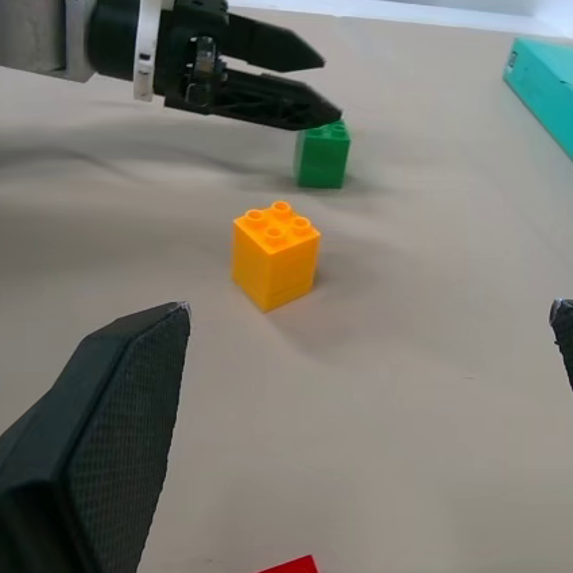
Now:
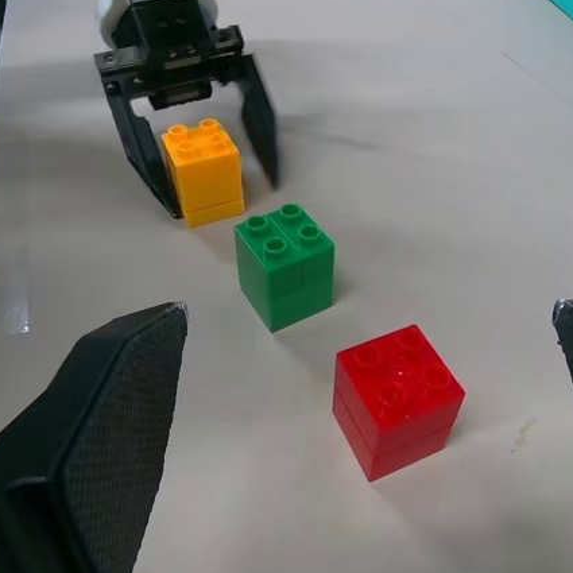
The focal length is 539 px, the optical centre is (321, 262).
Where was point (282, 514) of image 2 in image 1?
out of view
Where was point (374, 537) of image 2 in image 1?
out of view
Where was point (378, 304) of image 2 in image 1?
[290, 478]
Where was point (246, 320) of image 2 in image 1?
hidden
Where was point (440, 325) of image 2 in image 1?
[358, 518]
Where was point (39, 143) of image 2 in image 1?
out of view
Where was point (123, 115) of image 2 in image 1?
moved
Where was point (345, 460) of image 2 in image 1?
out of view
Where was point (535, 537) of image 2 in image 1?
out of view
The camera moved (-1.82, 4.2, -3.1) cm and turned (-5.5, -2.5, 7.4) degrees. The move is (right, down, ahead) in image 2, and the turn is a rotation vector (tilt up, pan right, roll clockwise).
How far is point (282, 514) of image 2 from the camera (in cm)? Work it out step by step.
Same point in image 1: out of view, so can't triangulate
Depth: about 16.6 cm
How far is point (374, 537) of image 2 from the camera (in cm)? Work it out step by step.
Same point in image 1: out of view, so can't triangulate
Depth: about 16.2 cm
